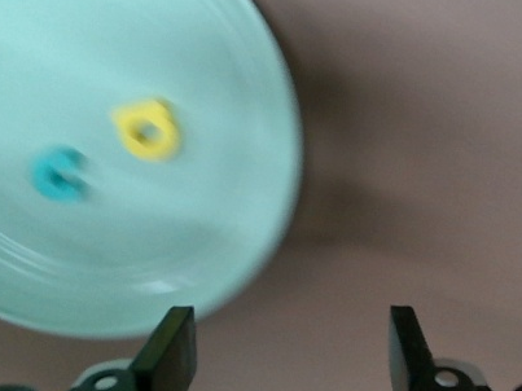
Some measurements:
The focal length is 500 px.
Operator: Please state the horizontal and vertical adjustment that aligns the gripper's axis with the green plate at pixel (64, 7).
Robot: 9.6 cm left, 11.3 cm up
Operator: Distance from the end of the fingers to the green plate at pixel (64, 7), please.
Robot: 15.7 cm
